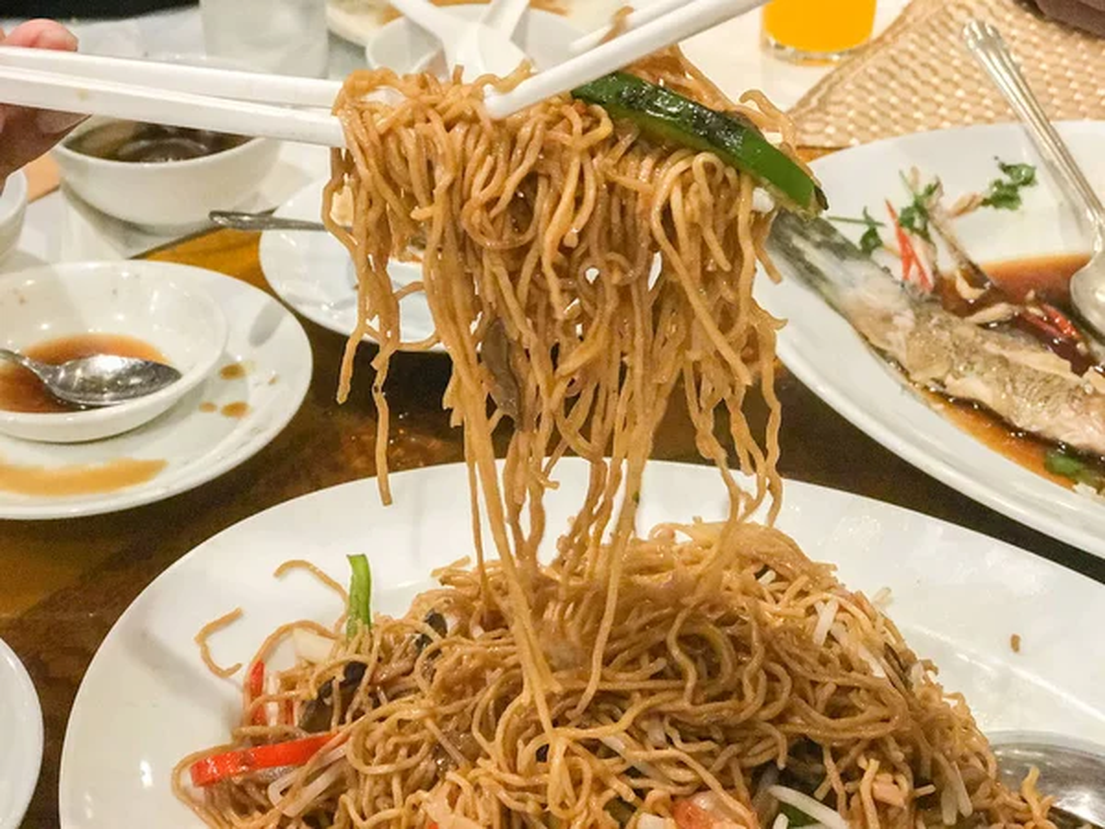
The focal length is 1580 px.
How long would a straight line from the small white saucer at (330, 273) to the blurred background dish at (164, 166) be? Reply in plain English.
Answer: The distance separating the small white saucer at (330, 273) and the blurred background dish at (164, 166) is roughly 9.7 cm.
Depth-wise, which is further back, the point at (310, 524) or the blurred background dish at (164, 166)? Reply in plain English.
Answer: Out of the point at (310, 524) and the blurred background dish at (164, 166), the one further from the camera is the blurred background dish at (164, 166).
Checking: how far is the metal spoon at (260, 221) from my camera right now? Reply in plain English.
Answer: The metal spoon at (260, 221) sits 76.5 cm from the camera.
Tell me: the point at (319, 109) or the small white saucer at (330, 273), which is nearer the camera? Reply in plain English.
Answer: In the depth comparison of the point at (319, 109) and the small white saucer at (330, 273), the closer one is the point at (319, 109).
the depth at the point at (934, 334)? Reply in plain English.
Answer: From the viewpoint of this photo, the point at (934, 334) is 75.5 cm away.
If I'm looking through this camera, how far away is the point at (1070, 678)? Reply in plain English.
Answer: The z-distance from the camera to the point at (1070, 678) is 59.8 cm.
